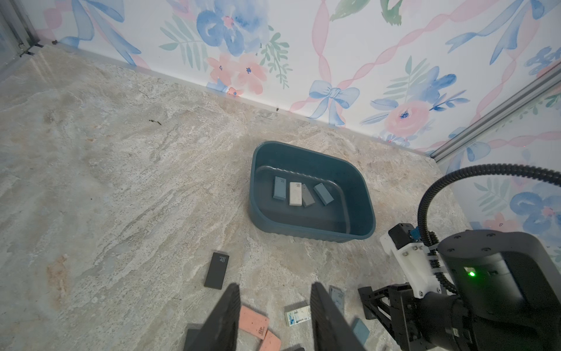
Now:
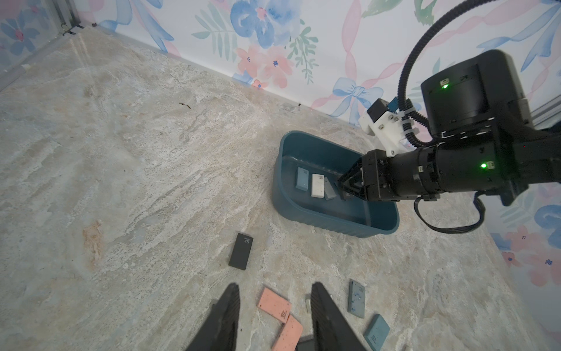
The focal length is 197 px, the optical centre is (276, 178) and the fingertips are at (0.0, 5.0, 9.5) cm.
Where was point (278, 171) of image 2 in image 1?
[252, 186]
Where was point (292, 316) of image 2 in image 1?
[270, 332]
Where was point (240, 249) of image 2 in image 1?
[215, 269]
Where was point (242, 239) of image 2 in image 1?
[217, 258]
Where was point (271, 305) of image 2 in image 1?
[248, 323]
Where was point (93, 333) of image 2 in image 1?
out of view
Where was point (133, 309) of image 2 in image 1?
[104, 344]
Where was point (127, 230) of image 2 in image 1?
[95, 262]
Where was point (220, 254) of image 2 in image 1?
[195, 276]
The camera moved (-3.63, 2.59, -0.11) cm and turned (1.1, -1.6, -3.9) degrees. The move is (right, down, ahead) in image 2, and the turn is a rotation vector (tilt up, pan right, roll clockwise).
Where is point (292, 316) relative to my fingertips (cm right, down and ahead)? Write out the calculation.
Same point in image 1: (270, 332)
Lens distortion: small
Corrected for the turn = (270, 332) rotated by (-1.1, 1.6, 3.9) degrees = (265, 337)
Shift in x = 265 − 292 = -27 px
Pixels from centre = 265 − 276 = -11 px
Depth = (focal length × move right − pixels from centre × move ahead) / shift = (197 × (-3.63) − (-11) × (-0.11)) / (-27) = (-715.11 − 1.21) / (-27) = -716.32 / (-27) = 26.5 cm
Right of the camera ≈ 2.1 cm
Down from the camera ≈ 17.4 cm
Offset = (right, down, depth) − fingertips = (2.1, 17.4, 26.5) − (0.0, 5.0, 9.5) = (2.1, 12.4, 17.0) cm
If I closed now, would that point be between the fingertips? no
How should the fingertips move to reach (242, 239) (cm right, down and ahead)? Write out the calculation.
Same point in image 1: (217, 258)
Lens distortion: small
Corrected for the turn = (217, 258) rotated by (-1.1, 1.6, 3.9) degrees = (217, 258)
Shift in x = 217 − 242 = -25 px
Pixels from centre = 217 − 276 = -59 px
Depth = (focal length × move right − pixels from centre × move ahead) / shift = (197 × (-3.63) − (-59) × (-0.11)) / (-25) = (-715.11 − 6.49) / (-25) = -721.6 / (-25) = 28.9 cm
Right of the camera ≈ -5.0 cm
Down from the camera ≈ 8.4 cm
Offset = (right, down, depth) − fingertips = (-5.0, 8.4, 28.9) − (0.0, 5.0, 9.5) = (-5.0, 3.4, 19.4) cm
If I closed now, would that point be between the fingertips? no
